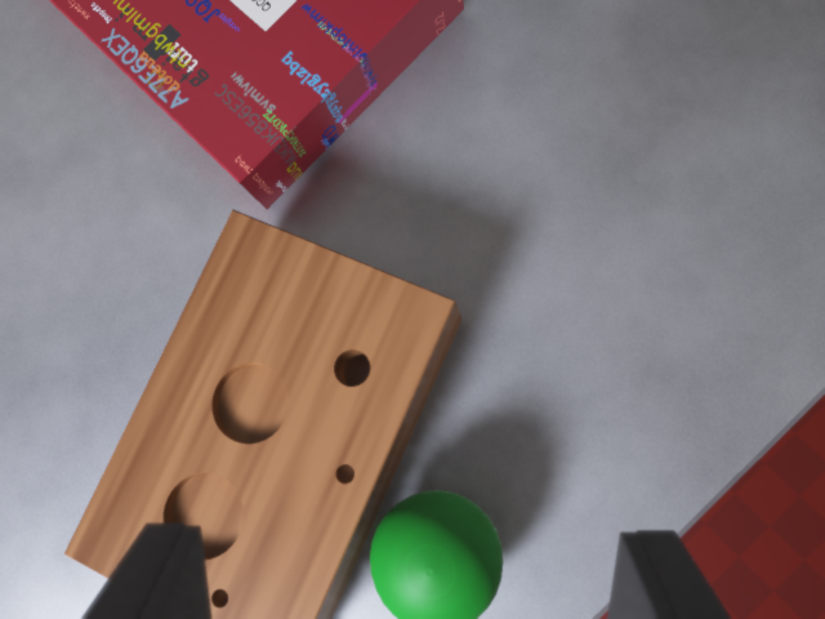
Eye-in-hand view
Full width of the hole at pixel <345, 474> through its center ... 6 mm
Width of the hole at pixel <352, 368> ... 11 mm
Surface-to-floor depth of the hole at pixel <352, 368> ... 14 mm
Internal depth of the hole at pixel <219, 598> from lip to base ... 3 mm
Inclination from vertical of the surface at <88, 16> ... 90°
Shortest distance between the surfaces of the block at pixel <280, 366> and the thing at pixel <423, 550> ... 4 mm
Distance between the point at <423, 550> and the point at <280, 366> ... 68 mm
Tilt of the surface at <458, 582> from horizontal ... 24°
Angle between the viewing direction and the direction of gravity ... 13°
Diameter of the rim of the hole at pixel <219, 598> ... 5 mm
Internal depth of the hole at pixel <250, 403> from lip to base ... 4 mm
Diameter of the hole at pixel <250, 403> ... 24 mm
